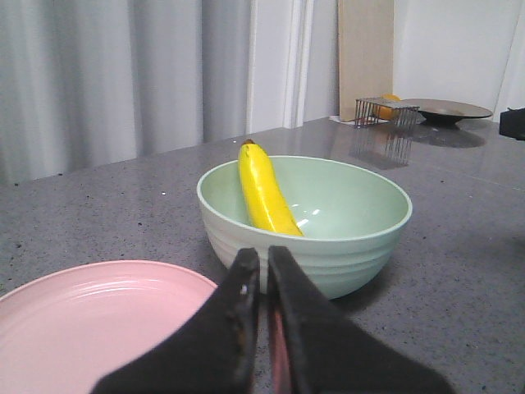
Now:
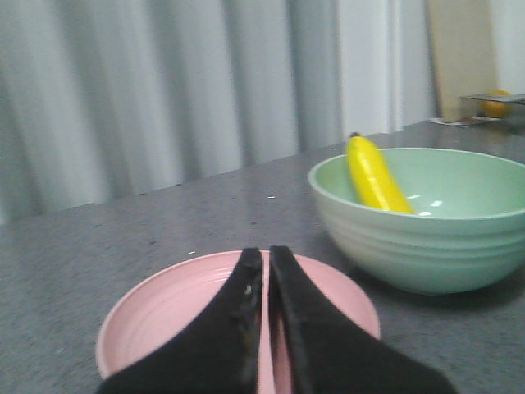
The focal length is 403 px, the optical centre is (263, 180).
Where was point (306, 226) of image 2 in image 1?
[196, 229]
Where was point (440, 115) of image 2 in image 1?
[339, 113]
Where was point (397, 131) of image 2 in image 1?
[298, 127]
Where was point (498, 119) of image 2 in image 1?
[386, 121]
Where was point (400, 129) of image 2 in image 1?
[301, 125]
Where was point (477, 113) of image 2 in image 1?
[370, 114]
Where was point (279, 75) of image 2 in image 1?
[181, 62]
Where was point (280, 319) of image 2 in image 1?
on the gripper
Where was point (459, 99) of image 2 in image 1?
[356, 101]
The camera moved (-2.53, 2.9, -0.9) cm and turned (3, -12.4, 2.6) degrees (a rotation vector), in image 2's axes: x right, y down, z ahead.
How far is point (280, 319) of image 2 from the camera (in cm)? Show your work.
Same point in image 1: it moves with the camera, so can't triangulate
Depth ≈ 8.5 cm
